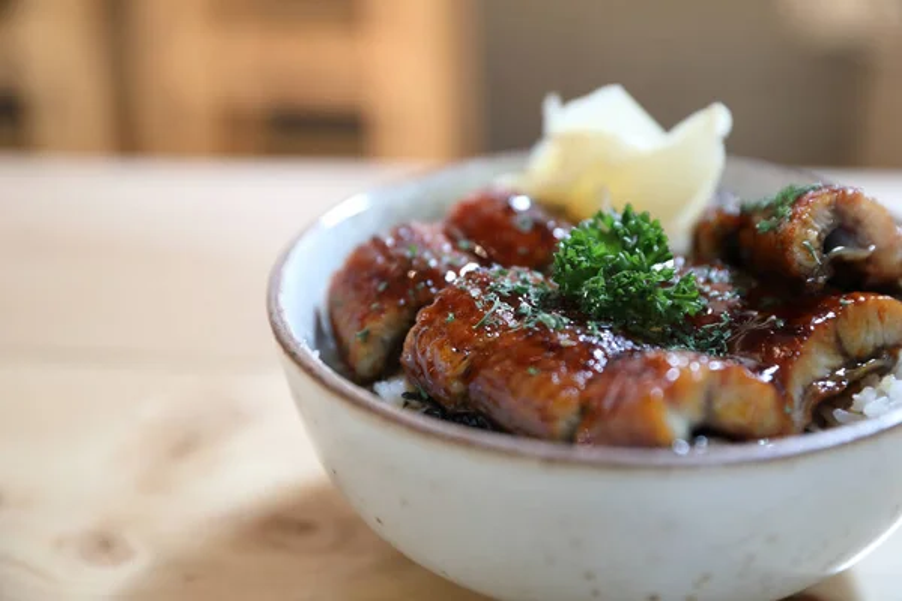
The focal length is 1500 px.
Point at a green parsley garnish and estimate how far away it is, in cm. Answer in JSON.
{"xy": [626, 274], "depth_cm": 30.8}
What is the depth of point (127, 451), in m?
0.376
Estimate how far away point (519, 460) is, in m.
0.266
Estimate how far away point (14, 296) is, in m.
0.462
